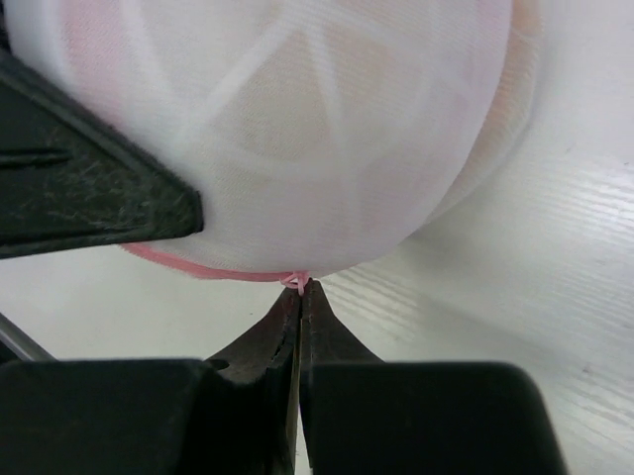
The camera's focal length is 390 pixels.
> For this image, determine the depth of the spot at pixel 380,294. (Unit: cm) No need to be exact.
21
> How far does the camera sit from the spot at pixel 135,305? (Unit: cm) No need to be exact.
30
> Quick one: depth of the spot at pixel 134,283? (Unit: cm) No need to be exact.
30
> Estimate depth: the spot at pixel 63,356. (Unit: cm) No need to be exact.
34
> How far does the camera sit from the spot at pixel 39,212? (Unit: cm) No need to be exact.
10
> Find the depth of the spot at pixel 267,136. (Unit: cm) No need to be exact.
11
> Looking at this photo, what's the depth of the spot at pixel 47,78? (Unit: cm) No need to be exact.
9
